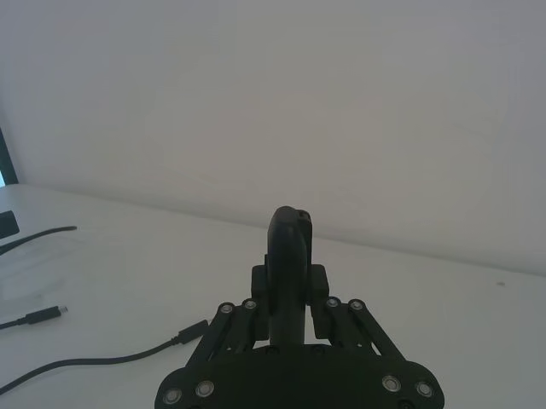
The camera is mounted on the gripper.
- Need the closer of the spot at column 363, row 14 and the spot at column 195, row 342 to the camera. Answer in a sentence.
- Between the spot at column 363, row 14 and the spot at column 195, row 342, the one that comes first in depth is the spot at column 195, row 342.
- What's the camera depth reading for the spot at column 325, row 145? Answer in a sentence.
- Measured from the camera, the spot at column 325, row 145 is 0.473 m away.
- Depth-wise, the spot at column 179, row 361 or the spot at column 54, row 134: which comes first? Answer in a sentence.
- Comparing the spot at column 179, row 361 with the spot at column 54, row 134, the nearer to the camera is the spot at column 179, row 361.
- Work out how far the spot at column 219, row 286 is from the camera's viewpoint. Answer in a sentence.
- From the viewpoint of this photo, the spot at column 219, row 286 is 0.369 m away.
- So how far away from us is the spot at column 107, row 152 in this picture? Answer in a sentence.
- From the lens, the spot at column 107, row 152 is about 0.602 m away.
